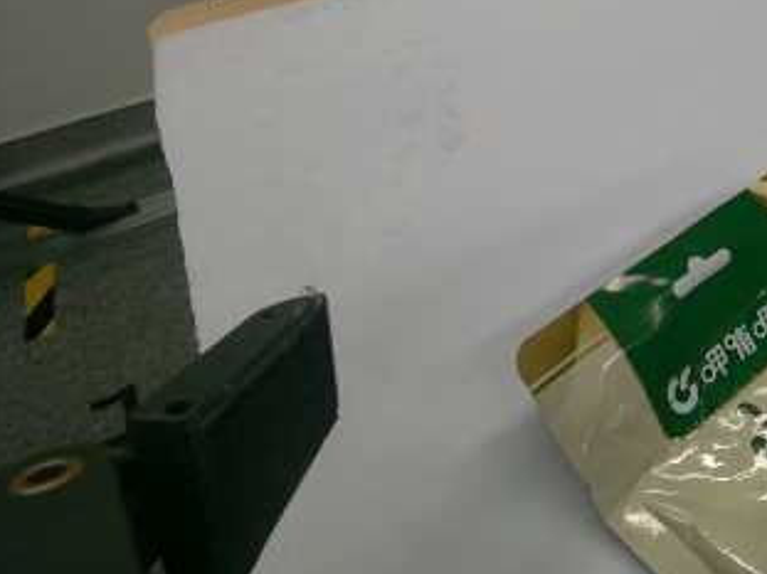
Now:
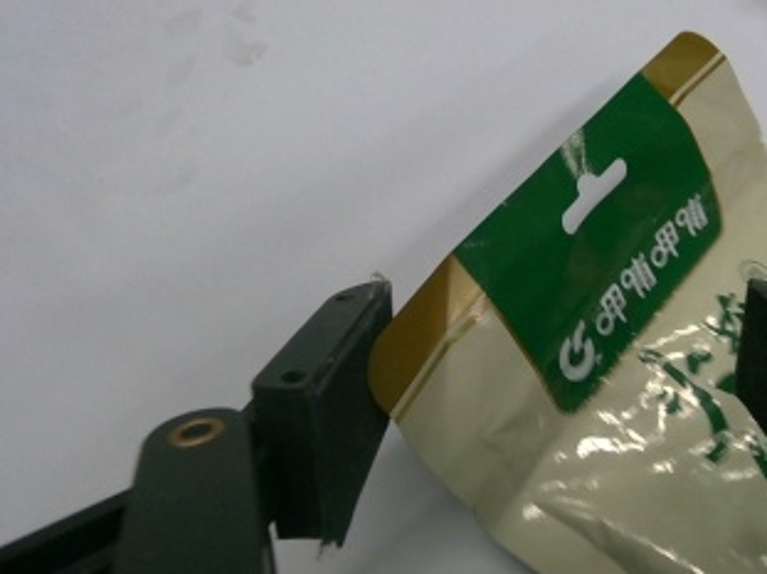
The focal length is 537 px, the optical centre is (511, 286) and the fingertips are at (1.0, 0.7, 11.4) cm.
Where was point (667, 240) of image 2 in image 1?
out of view
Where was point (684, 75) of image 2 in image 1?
out of view
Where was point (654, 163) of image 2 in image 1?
[756, 255]
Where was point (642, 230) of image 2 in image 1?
[745, 306]
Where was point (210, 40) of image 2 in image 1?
[427, 131]
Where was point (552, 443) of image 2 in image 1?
[657, 459]
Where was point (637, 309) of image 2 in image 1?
[737, 367]
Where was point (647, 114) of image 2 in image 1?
[751, 218]
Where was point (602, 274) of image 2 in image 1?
[708, 334]
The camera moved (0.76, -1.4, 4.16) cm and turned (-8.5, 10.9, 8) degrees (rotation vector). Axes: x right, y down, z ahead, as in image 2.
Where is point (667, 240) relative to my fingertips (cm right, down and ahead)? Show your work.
Same point in image 1: out of view, so can't triangulate
Depth ≈ 13.3 cm
Right of the camera = (x - centre x) · depth / focal length = (667 - 511) · 13.3 / 537 = 3.9 cm
Down from the camera = (y - centre y) · depth / focal length = (240 - 286) · 13.3 / 537 = -1.1 cm
Offset = (right, down, depth) - fingertips = (3.9, -1.1, 13.3) - (1.0, 0.7, 11.4) = (2.9, -1.8, 1.9) cm
Between the fingers? no
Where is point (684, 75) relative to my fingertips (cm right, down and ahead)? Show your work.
Same point in image 1: out of view, so can't triangulate
Depth ≈ 12.7 cm
Right of the camera = (x - centre x) · depth / focal length = (684 - 511) · 12.7 / 537 = 4.1 cm
Down from the camera = (y - centre y) · depth / focal length = (75 - 286) · 12.7 / 537 = -5.0 cm
Offset = (right, down, depth) - fingertips = (4.1, -5.0, 12.7) - (1.0, 0.7, 11.4) = (3.1, -5.7, 1.3) cm
Between the fingers? no
